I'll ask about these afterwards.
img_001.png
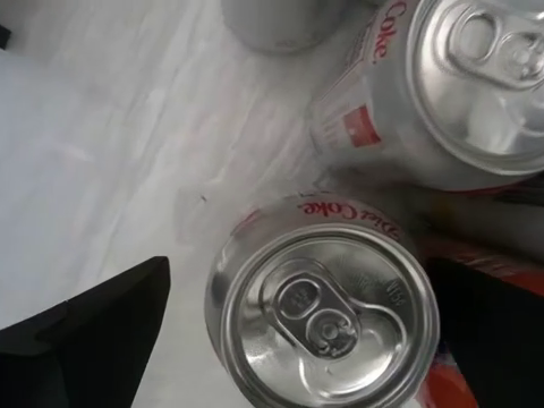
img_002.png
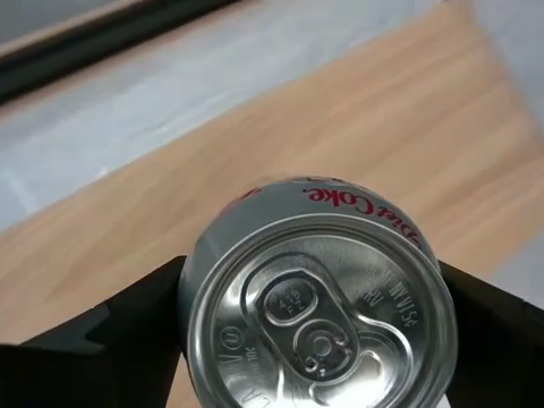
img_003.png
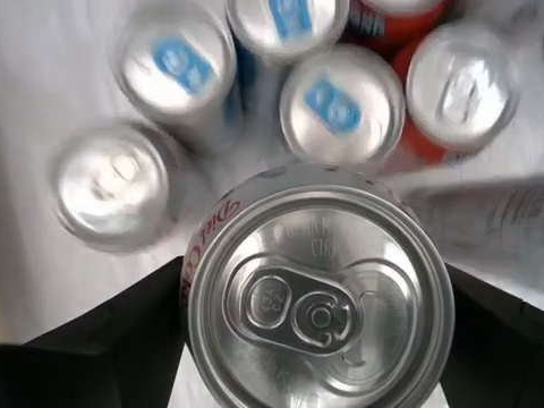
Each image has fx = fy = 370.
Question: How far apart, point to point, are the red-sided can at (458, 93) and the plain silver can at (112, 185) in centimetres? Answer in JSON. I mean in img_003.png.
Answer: {"value_cm": 16.3}

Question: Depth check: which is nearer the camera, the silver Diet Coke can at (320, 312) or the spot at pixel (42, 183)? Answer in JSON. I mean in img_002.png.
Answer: {"value": "silver Diet Coke can at (320, 312)"}

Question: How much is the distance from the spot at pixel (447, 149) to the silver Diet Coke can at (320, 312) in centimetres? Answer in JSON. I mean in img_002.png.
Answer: {"value_cm": 23.9}

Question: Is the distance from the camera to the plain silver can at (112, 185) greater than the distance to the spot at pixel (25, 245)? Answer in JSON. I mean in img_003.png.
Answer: {"value": false}

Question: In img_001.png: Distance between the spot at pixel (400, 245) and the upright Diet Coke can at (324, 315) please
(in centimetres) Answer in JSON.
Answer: {"value_cm": 2.4}

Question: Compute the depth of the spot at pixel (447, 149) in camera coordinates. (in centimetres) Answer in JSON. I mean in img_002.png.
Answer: {"value_cm": 27.4}

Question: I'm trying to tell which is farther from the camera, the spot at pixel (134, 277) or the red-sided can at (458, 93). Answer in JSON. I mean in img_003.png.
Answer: {"value": "spot at pixel (134, 277)"}

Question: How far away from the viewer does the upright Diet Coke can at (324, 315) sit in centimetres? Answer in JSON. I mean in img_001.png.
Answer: {"value_cm": 8.5}

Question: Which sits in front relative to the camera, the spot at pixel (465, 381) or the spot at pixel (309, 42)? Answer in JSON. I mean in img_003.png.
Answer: {"value": "spot at pixel (465, 381)"}

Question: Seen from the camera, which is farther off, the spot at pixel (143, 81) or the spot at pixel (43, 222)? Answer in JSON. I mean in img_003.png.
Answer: {"value": "spot at pixel (43, 222)"}

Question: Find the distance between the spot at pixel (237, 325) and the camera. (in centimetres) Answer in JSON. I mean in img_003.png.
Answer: {"value_cm": 8.0}

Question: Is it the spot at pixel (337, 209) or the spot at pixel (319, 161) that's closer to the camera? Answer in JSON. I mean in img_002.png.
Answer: {"value": "spot at pixel (337, 209)"}

